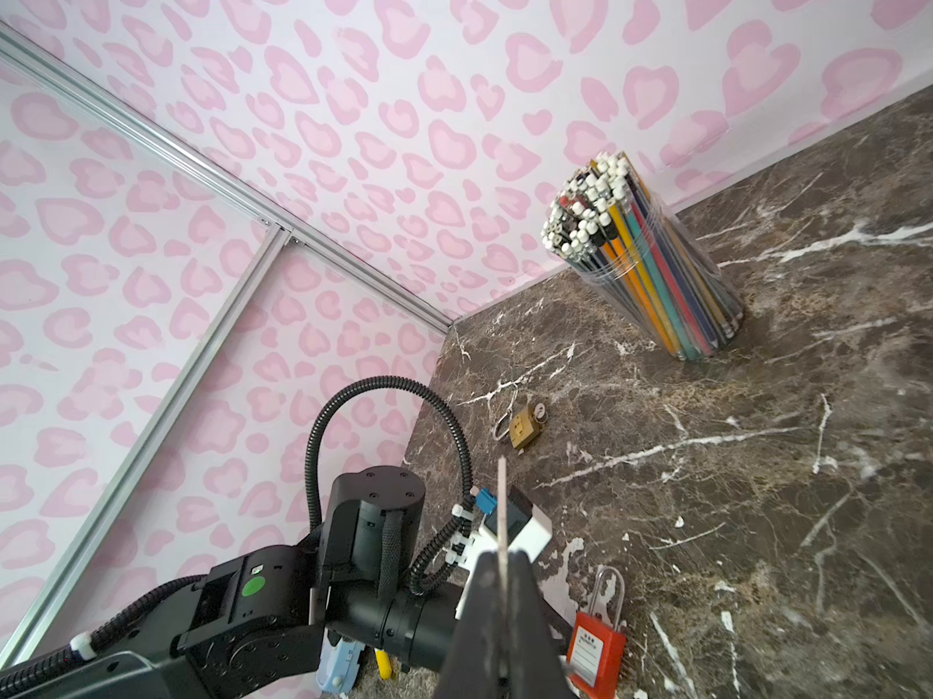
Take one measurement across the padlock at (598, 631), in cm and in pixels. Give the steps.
True span ≈ 4.1 cm
Opposite edges: (574, 627), (625, 637)
Span in pixels = √((625 − 574)² + (637 − 627)²) = 52 px
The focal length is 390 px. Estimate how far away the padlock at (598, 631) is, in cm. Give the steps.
Distance = focal length × true span ÷ span in pixels = 390 × 4.1 ÷ 52 = 30.7 cm
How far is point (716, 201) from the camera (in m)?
0.448
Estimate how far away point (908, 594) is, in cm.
21.4
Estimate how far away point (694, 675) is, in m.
0.271
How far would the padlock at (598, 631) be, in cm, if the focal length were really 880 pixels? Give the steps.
Distance = focal length × true span ÷ span in pixels = 880 × 4.1 ÷ 52 = 69.4 cm
